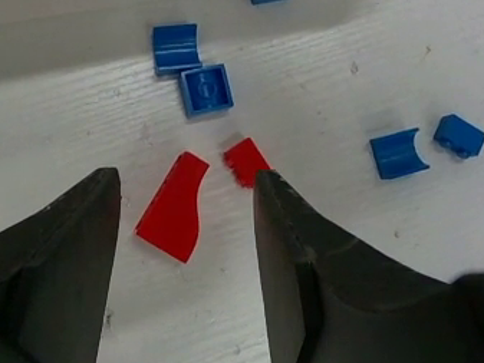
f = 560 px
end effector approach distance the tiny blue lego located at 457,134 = 0.05 meters.
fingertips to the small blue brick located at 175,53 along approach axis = 0.06 meters.
